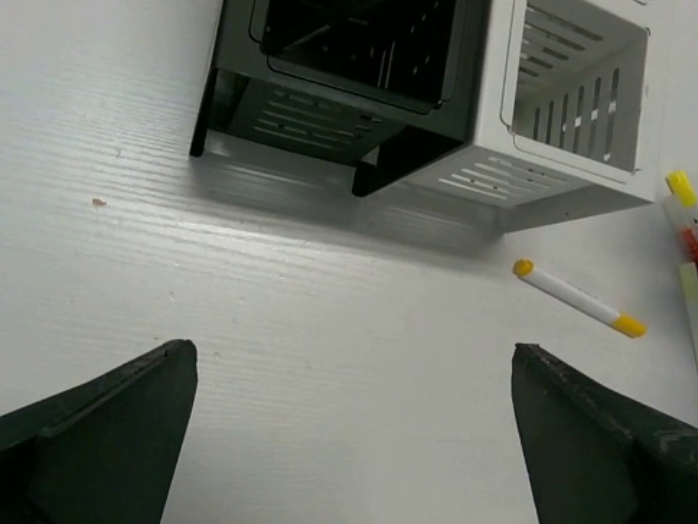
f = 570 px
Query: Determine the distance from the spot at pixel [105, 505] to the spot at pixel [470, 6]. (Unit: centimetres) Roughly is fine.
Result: Approximately 23 cm.
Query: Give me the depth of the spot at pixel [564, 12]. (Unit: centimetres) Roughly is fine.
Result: Approximately 28 cm.
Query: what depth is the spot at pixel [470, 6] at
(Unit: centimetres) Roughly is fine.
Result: Approximately 25 cm.
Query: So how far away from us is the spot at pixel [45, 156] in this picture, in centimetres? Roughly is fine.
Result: Approximately 31 cm.
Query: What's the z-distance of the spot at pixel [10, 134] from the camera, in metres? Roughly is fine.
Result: Approximately 0.30 m.
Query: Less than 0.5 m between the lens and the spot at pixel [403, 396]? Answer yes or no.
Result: Yes.
